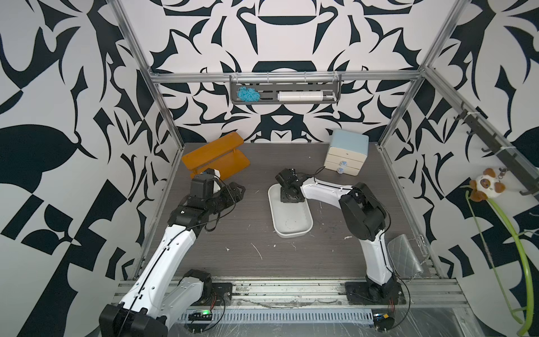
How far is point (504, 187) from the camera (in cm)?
57.4
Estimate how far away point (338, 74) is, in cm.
92.3
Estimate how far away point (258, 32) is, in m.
0.817
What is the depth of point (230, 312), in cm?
71.4
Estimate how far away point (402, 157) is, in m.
1.094
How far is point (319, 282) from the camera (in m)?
0.788
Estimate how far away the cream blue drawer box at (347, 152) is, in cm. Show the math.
Real size ≈ 21.0 cm
Edge pixels: (342, 173), (352, 132)
Apparent size = √((352 − 342)² + (173 − 132)²) = 42 px
Focal length ≈ 210 px
Distance = focal length × real size / apparent size = 210 × 21.0 / 42 = 105.0 cm
